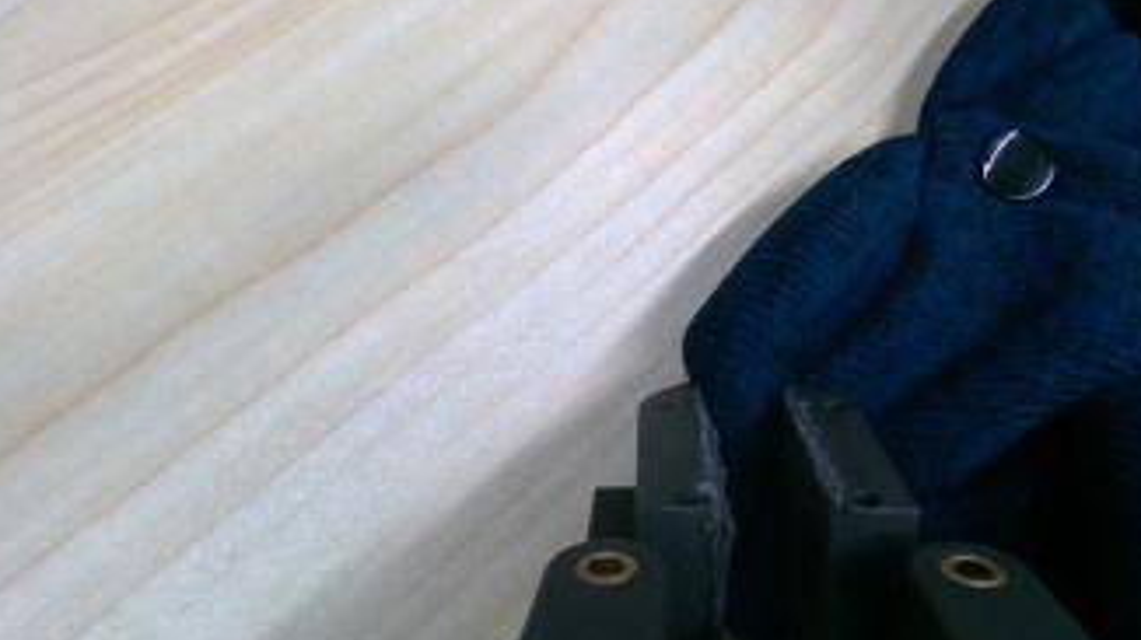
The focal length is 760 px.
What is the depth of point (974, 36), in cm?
13.0
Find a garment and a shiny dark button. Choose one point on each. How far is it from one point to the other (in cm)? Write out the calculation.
Garment: at (1114, 351), depth ≈ 8.8 cm
Shiny dark button: at (1016, 166), depth ≈ 10.7 cm
Difference in the image plane ≈ 2.8 cm
Depth difference = 10.7 - 8.8 = 1.9 cm
Total distance = √(difference in the image plane² + depth difference²) = √(2.8² + 1.9²) = 3.4 cm
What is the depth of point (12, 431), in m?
0.099
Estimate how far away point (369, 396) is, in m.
0.110
